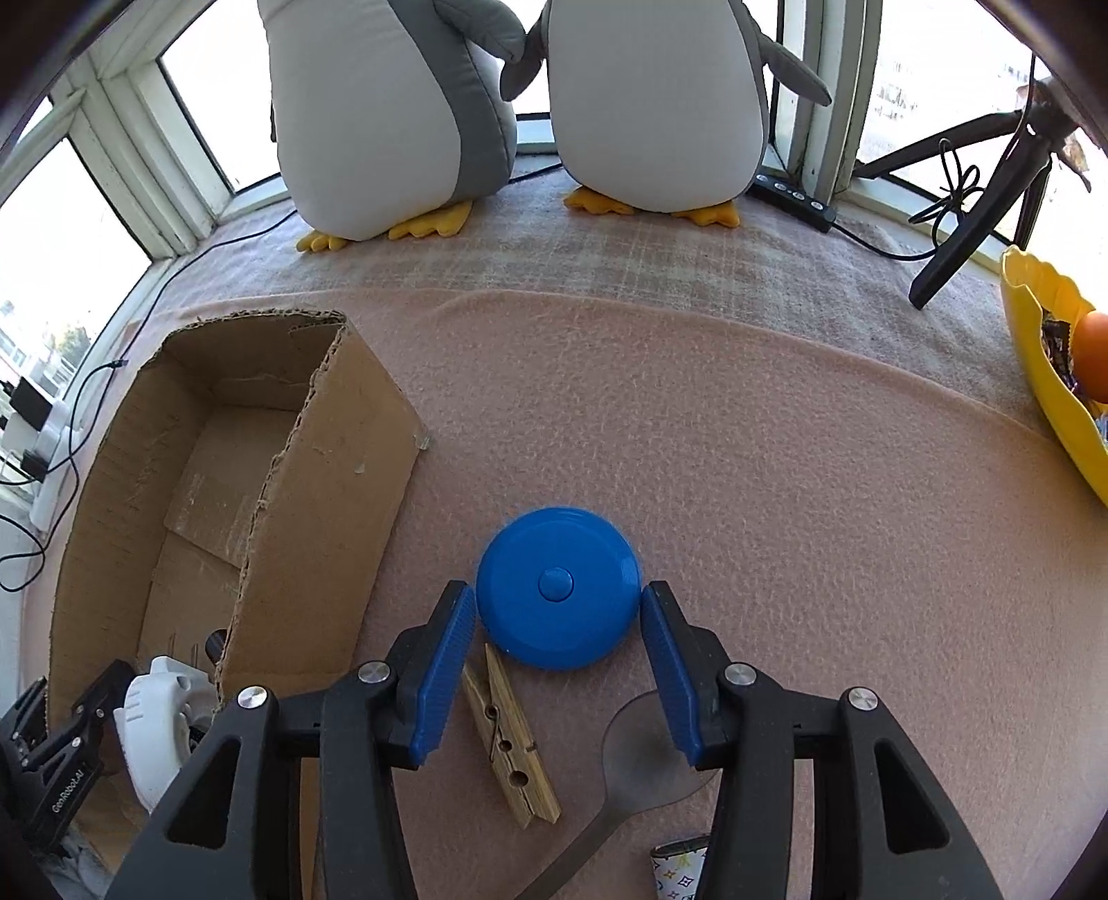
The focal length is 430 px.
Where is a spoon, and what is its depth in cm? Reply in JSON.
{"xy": [648, 773], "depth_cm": 10.2}
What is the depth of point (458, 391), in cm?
17.2
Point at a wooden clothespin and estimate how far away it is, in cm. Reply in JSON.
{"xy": [502, 726], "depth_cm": 10.9}
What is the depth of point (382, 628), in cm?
13.5
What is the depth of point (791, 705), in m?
0.068
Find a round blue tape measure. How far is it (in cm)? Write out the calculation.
Location: (559, 582)
Endpoints: (519, 660), (596, 515)
Span in pixels = sqrt((596 - 519)^2 + (660 - 515)^2) = 164 px
True span: about 4.8 cm
Distance from the camera = focal length * true span / span in pixels = 430 * 4.8 / 164 = 12.6 cm
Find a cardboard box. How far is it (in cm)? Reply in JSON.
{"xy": [248, 473], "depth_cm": 16.5}
